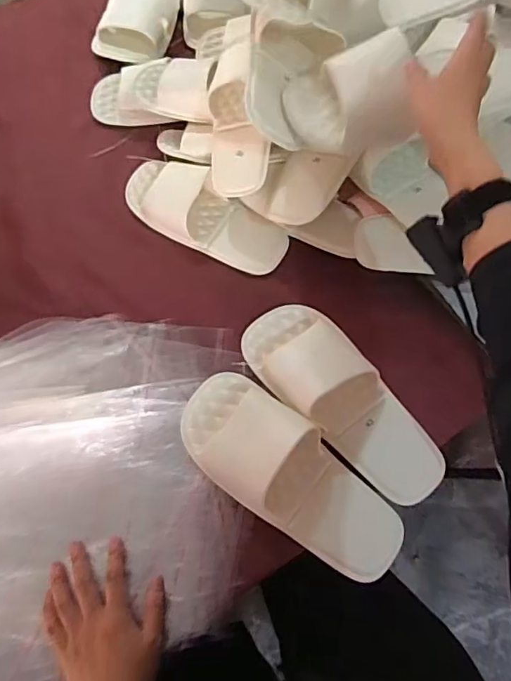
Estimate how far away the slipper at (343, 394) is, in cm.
57.8
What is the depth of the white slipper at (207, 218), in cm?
67.7
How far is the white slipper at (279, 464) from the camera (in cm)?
54.6
